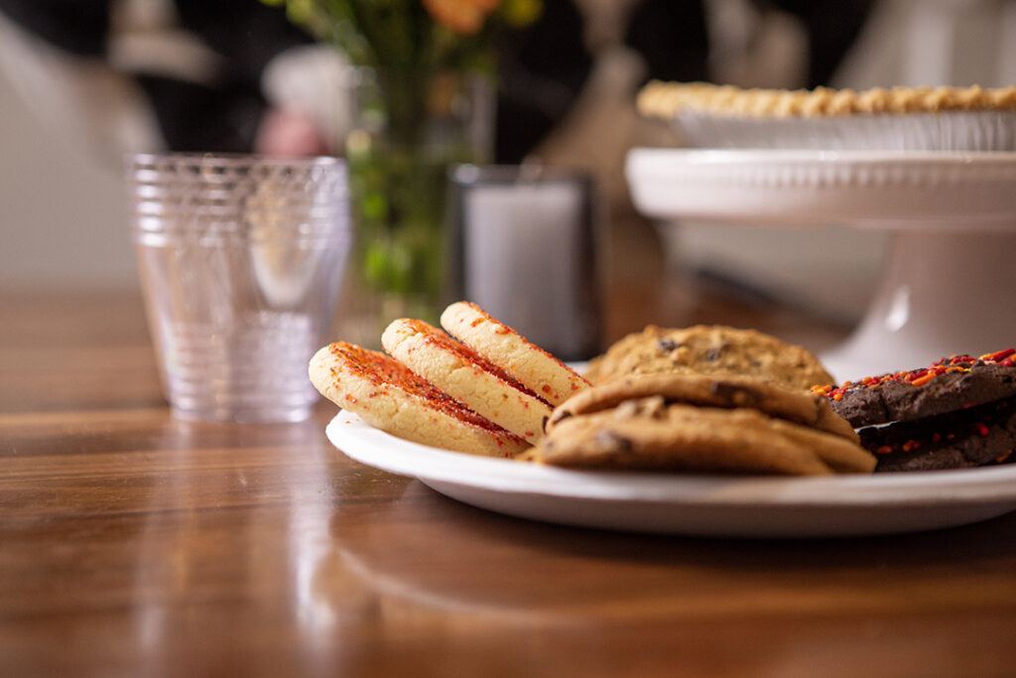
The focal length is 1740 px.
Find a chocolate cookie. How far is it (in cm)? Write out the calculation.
Position in the image: (696, 442)
Endpoints: (547, 436), (870, 455)
Size in pixels = √((870 - 547)² + (455 - 436)²) = 324 px
True size ≈ 8.1 cm
Distance = focal length × true size / size in pixels = 1740 × 8.1 / 324 = 43.5 cm
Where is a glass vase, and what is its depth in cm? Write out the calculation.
Position in the image: (407, 189)
Endpoints: (376, 345), (431, 73)
Size in pixels = √((431 - 376)² + (345 - 73)²) = 278 px
True size ≈ 13.2 cm
Distance = focal length × true size / size in pixels = 1740 × 13.2 / 278 = 82.6 cm
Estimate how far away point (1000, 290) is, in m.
0.676
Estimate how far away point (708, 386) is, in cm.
44.3
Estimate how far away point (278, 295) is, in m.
0.633
